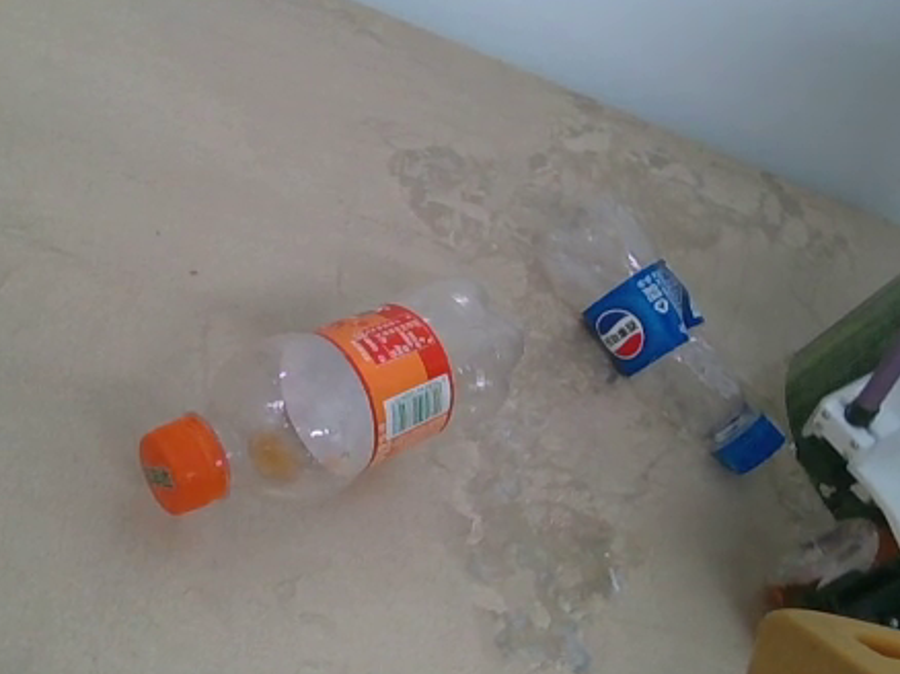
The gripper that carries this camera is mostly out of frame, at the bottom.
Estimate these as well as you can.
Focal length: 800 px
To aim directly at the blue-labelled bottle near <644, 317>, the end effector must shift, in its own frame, down.
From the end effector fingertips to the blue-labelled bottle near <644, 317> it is 34 cm.
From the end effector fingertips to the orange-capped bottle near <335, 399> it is 19 cm.
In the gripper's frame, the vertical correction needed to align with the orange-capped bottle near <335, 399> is 6 cm down.
